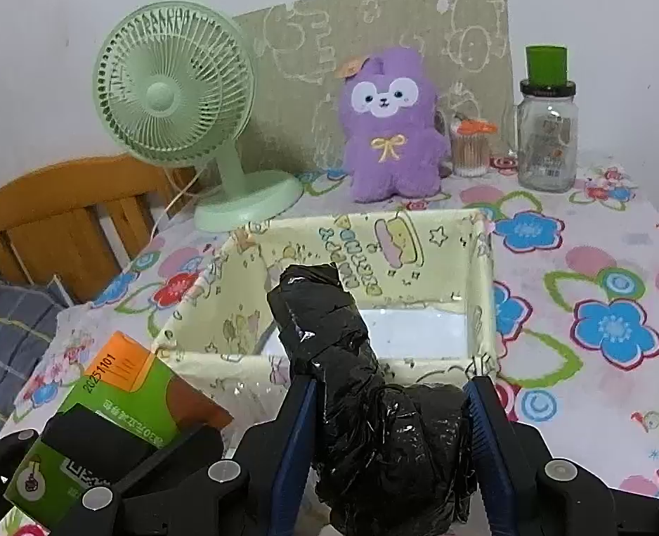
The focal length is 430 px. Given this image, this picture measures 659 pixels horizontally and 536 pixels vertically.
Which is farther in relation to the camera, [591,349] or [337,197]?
[337,197]

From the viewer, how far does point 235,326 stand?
324mm

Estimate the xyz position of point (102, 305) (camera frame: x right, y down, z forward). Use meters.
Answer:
(-0.294, 0.046, 0.503)

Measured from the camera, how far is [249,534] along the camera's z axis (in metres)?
0.065

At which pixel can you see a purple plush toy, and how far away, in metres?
[390, 126], 0.529 metres

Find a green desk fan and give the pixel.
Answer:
[178,98]

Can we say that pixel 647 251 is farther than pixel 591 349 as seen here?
Yes

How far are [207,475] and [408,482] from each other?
0.155 feet

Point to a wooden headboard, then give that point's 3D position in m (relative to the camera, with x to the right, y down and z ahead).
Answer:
(65,212), at (-0.612, -0.127, 0.858)

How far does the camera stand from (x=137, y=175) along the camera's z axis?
0.755 metres

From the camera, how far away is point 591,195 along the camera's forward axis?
18.58 inches

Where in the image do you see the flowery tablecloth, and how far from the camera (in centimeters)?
(605, 325), 29.7 centimeters

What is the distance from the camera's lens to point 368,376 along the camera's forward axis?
121 millimetres

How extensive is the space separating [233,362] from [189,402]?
86 millimetres

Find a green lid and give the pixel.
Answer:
(547, 67)

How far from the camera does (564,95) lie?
0.426 metres

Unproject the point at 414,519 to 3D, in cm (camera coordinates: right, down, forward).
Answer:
(1.9, 6.2, 9.2)

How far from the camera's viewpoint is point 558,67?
1.363ft

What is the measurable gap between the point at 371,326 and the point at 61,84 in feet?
2.665

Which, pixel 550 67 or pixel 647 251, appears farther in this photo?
pixel 550 67

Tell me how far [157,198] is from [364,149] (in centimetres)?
47.1

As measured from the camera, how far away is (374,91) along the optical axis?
21.41 inches
